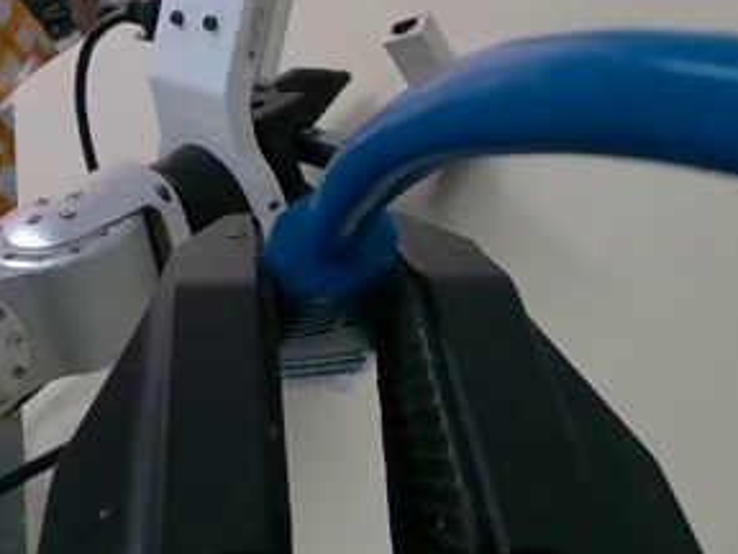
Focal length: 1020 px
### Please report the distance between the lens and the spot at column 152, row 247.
12.7 in

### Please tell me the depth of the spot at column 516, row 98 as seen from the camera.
2.3 in

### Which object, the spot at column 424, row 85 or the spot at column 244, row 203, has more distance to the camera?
The spot at column 244, row 203

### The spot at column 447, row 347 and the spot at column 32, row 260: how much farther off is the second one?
8.9 in

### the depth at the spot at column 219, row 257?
3.3 in

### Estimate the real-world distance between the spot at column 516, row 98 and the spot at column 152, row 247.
10.9 in

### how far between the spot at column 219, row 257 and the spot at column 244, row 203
10.5 in

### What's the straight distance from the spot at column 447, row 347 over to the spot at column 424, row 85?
0.8 in

